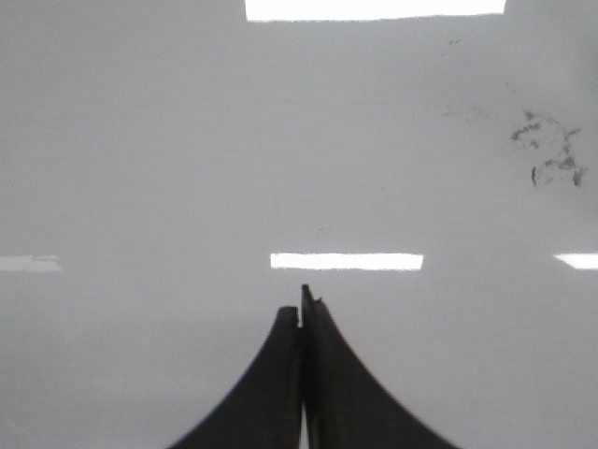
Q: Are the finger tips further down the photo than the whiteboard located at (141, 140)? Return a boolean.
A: True.
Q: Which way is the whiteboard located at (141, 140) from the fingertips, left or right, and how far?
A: Left 123 millimeters.
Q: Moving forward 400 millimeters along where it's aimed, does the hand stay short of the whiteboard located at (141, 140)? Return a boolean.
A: False
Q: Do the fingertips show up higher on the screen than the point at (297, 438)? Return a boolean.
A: True.
